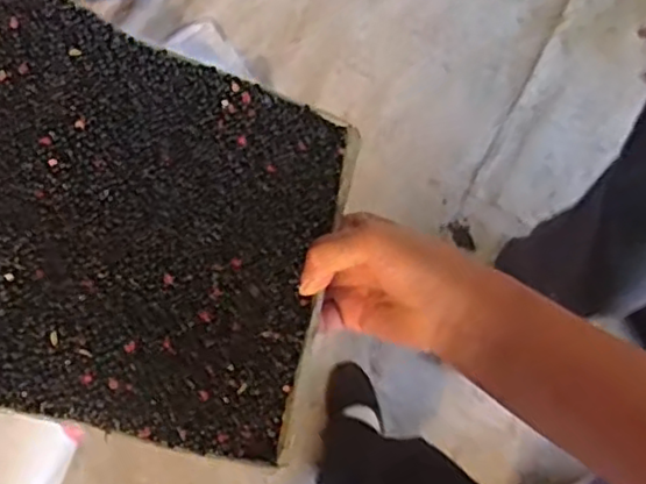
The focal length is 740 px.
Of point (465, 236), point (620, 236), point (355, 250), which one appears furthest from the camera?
point (465, 236)

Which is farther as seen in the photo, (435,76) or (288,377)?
(435,76)

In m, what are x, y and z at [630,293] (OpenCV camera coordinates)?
(0.327, 0.055, 0.876)

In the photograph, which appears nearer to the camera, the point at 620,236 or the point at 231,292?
the point at 231,292

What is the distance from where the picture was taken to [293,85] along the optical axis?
4.531 ft

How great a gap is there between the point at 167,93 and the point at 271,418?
0.628ft

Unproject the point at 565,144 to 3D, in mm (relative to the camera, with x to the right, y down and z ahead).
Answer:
(423, -176, 1411)

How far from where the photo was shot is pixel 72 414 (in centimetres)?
36.9

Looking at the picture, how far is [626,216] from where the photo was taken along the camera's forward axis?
84.5cm

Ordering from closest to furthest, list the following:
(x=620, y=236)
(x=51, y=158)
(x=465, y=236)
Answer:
(x=51, y=158)
(x=620, y=236)
(x=465, y=236)

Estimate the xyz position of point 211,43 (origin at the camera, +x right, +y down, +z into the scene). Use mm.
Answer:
(-214, -380, 1381)

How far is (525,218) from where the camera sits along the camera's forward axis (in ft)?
4.480

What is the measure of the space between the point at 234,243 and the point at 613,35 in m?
1.269

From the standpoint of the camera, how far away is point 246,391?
408mm

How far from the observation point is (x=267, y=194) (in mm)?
420

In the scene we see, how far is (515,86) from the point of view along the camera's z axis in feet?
4.720

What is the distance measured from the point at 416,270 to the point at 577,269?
1.789ft

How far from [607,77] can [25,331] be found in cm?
132.4

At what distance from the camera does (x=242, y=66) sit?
138.7 centimetres

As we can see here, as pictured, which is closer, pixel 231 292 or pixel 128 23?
pixel 231 292

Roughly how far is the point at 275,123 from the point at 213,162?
0.157 feet

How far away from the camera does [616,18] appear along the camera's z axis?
146.5cm

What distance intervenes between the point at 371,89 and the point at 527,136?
11.51 inches
